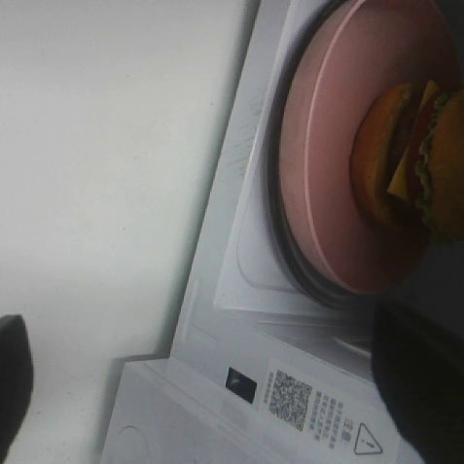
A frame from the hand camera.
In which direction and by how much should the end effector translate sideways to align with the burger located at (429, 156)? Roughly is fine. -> right: 14cm
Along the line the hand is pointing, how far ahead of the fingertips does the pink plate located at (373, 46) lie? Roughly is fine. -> 24cm
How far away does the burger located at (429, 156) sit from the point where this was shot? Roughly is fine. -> 28cm
